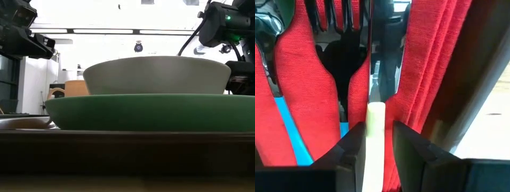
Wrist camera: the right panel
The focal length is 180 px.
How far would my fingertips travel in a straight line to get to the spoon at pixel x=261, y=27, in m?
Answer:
The gap is 0.081 m.
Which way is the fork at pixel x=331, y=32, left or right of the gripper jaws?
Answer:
Confirmed: left.
